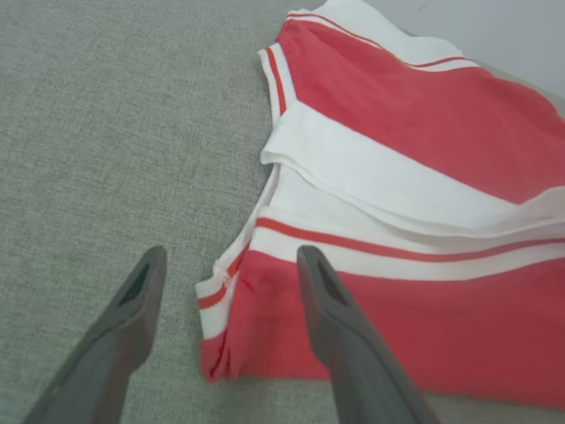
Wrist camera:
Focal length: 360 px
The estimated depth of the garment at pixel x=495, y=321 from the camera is 16.6 centimeters.
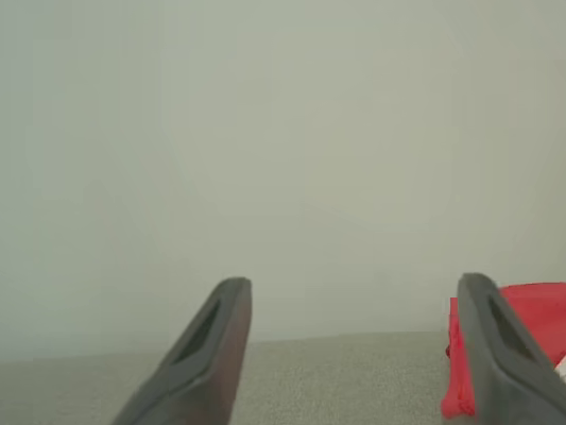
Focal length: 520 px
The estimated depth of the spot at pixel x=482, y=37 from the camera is 52.0 centimeters.
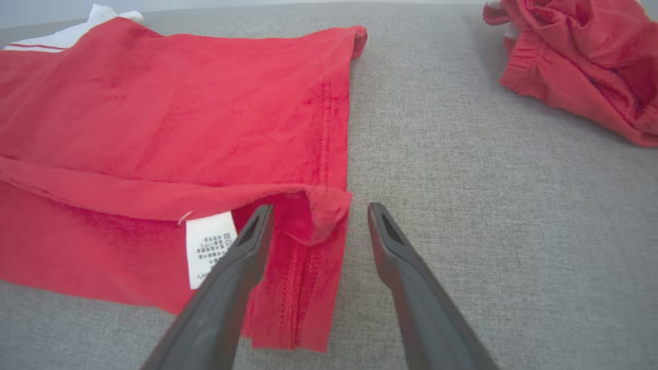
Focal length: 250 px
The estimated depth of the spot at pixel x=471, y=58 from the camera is 21.4 centimeters.
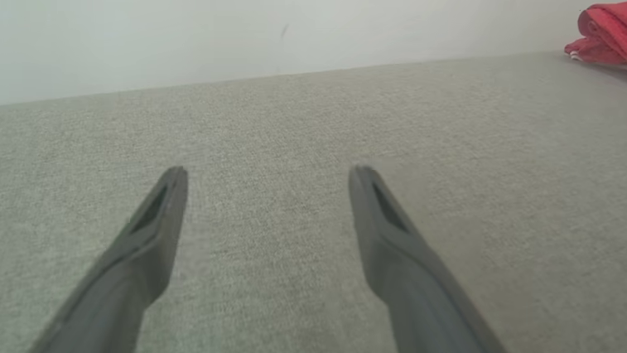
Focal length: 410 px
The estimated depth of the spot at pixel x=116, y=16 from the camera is 42.6 centimeters.
